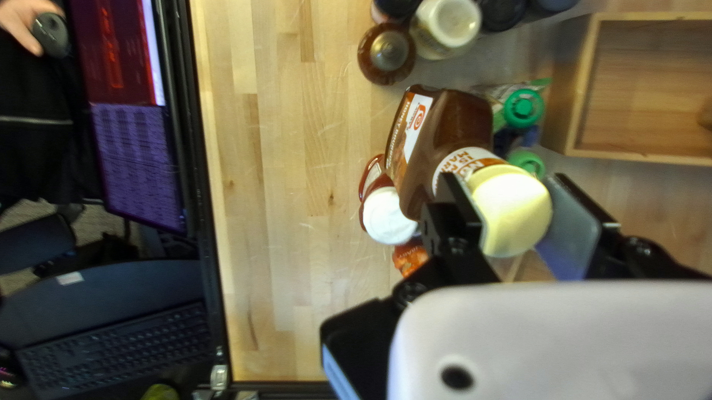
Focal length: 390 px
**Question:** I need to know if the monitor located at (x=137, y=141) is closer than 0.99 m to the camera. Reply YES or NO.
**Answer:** YES

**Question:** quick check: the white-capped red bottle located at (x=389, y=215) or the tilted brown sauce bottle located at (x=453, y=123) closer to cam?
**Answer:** The tilted brown sauce bottle is closer to the camera.

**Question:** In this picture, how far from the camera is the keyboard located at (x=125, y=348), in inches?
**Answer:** About 32.4 in from the camera.

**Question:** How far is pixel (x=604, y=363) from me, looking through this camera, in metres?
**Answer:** It's about 0.068 m away.

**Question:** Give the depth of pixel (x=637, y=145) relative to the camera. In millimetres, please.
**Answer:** 471 mm or so.

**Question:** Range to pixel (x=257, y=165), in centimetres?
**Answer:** Estimated at 51.0 cm.

